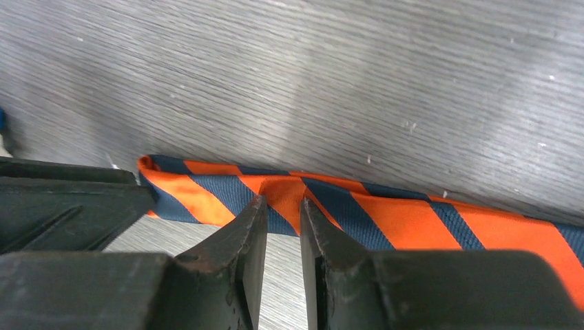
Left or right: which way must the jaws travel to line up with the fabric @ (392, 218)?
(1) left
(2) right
(2) right
